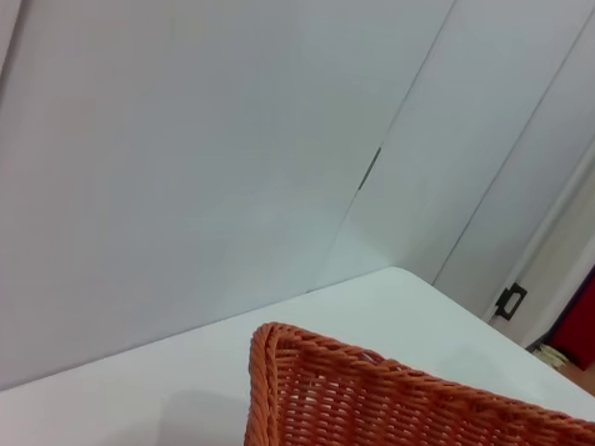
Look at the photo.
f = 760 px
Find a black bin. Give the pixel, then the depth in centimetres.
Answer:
There isn't a black bin in this view.
Which is closer to where the photo was taken from, pixel <4, 357> or pixel <8, 93>? Tell me briefly.
Answer:
Pixel <8, 93> is nearer.
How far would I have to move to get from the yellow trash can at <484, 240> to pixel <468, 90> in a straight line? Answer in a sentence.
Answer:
I can't find the yellow trash can in this picture.
Where in the image do you see any wall panels, and how far from the camera (in centimetres)?
Answer:
<236, 126>, 50 cm
